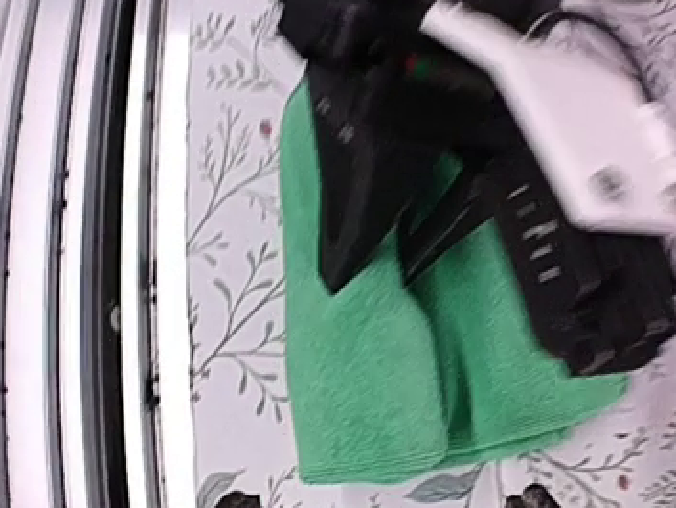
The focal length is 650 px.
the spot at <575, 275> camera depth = 12 cm
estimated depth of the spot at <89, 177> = 29 cm
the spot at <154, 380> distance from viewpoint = 28 cm
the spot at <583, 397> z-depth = 24 cm
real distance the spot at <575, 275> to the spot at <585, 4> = 23 cm
